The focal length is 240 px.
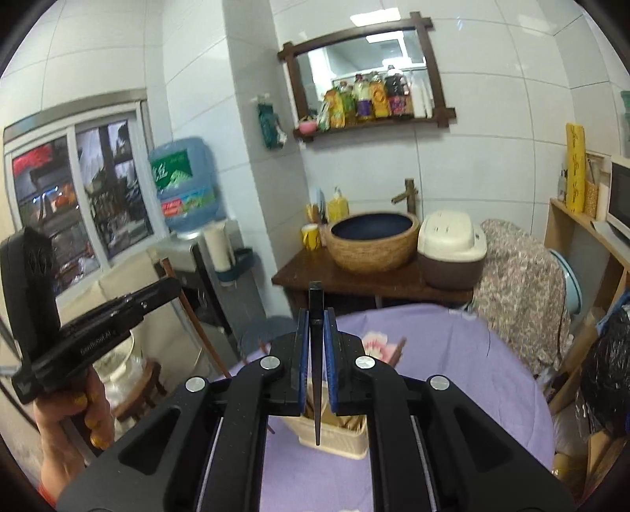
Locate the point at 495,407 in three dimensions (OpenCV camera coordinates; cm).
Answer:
(35.4, 30.3, 30.5)

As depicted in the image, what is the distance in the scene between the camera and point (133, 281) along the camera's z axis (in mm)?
881

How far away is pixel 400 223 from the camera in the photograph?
990mm

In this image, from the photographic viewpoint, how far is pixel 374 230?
1074mm

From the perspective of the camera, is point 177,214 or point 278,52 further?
point 278,52

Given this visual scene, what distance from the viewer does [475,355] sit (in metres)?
0.438

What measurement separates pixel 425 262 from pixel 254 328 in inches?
32.74

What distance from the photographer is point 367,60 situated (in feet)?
2.756

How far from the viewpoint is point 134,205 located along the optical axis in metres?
0.944

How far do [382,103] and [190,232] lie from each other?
3.191ft

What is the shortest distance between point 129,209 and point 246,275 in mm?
700

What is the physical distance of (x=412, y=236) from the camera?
81.3cm

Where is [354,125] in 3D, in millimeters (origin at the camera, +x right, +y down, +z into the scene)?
(165, -558, 935)

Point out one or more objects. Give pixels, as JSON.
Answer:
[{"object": "black chopstick", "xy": [316, 378]}]

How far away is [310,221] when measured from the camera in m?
1.285

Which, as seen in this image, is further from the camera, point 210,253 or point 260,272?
point 260,272

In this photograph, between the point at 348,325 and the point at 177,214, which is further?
the point at 177,214

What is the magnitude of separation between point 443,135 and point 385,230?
518 mm
